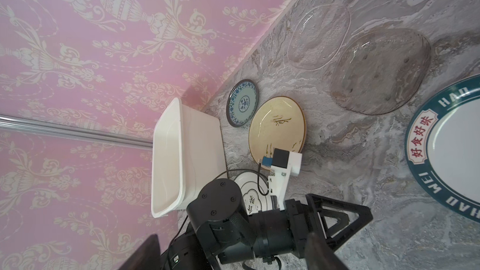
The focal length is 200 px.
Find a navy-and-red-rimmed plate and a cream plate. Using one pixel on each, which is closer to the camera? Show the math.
Navy-and-red-rimmed plate: pixel (458, 133), depth ≈ 27.4 cm
Cream plate: pixel (277, 129), depth ≈ 51.8 cm
Compare the depths: 27.4 < 51.8
Answer: navy-and-red-rimmed plate
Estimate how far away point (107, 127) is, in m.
0.895
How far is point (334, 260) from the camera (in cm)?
7.8
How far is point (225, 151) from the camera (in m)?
0.693
